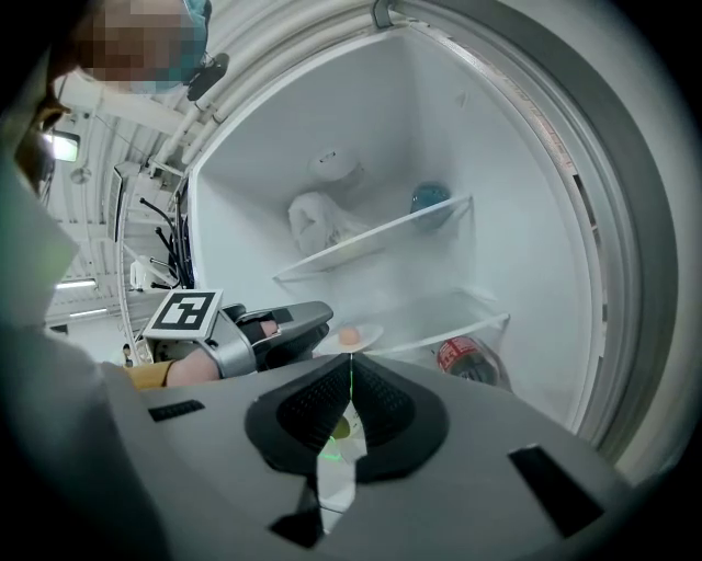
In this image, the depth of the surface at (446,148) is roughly 8.4 inches.
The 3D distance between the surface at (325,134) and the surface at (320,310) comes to 12.4 inches.
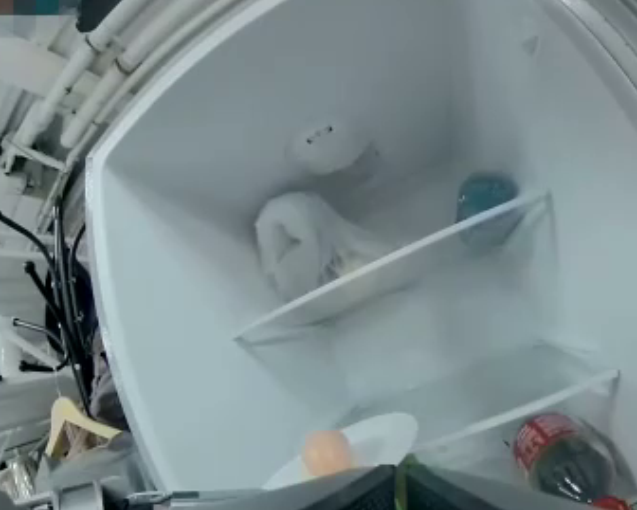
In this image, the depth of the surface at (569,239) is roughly 8.8 inches.
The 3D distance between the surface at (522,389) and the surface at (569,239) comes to 11.5 inches.
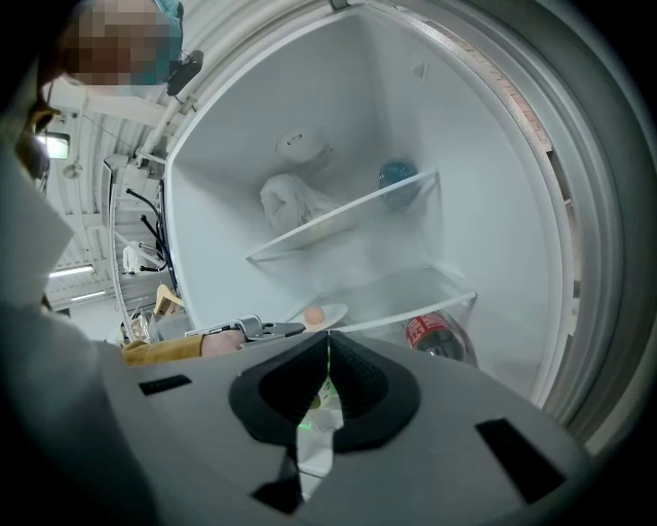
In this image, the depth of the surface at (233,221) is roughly 12.9 inches.
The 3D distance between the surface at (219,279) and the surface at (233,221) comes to 5.9 inches.
